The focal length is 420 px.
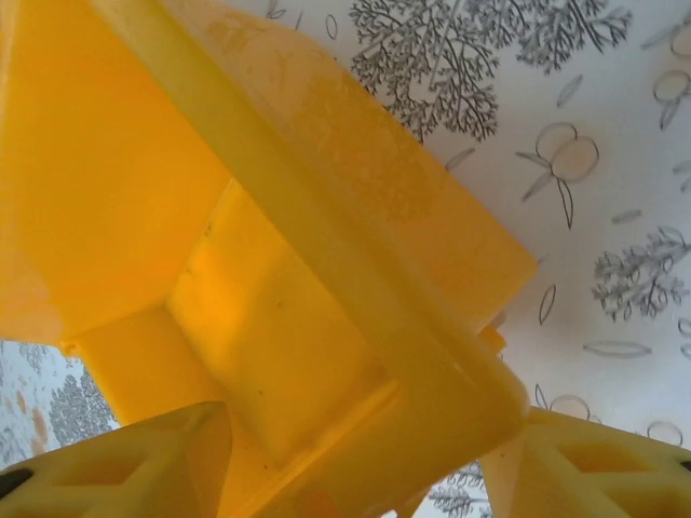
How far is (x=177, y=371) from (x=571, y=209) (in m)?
0.169

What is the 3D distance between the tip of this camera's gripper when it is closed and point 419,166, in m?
0.065

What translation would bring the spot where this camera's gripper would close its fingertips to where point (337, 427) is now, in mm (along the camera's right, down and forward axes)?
(-5, 27, 62)

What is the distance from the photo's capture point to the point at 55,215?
14.0 centimetres

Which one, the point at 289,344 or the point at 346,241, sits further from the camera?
the point at 289,344

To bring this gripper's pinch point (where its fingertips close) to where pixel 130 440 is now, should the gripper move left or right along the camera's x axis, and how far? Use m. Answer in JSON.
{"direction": "left", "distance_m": 0.039}

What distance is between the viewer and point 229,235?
17.3 cm

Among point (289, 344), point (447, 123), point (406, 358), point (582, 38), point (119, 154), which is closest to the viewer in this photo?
point (406, 358)

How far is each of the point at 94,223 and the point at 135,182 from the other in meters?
0.021

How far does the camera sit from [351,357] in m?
0.147

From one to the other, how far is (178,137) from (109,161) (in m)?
0.024

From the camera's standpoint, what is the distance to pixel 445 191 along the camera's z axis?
110 mm

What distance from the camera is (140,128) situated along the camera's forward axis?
0.450ft

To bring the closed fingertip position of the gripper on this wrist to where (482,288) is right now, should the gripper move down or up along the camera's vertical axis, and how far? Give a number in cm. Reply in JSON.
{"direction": "up", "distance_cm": 2.9}

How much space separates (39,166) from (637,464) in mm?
165

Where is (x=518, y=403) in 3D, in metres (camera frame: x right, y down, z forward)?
(0.026, 0.022, 0.063)

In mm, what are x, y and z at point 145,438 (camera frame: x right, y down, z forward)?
(-36, 32, 73)

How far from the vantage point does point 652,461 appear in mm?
63

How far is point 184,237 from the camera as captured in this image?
0.583 ft

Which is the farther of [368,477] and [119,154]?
[119,154]

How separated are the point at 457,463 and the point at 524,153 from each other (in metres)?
0.078

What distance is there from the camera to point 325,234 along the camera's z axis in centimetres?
6.7

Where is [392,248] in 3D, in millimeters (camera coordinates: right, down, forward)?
(7, -2, 68)

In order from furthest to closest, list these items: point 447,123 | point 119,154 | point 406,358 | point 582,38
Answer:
point 119,154 > point 447,123 > point 582,38 > point 406,358

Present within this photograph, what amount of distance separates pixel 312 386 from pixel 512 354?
7.6 centimetres

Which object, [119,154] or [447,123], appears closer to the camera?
[447,123]

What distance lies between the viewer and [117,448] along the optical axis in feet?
0.234
